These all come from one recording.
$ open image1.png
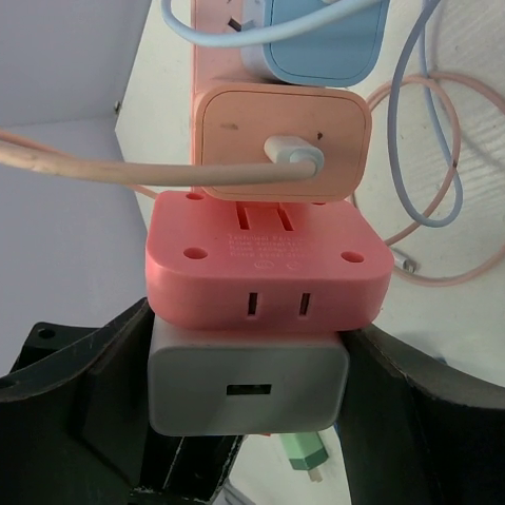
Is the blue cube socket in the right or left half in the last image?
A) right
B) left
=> A) right
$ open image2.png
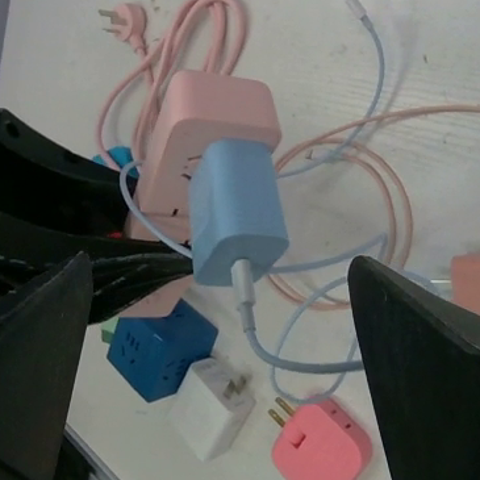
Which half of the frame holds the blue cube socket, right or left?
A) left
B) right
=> A) left
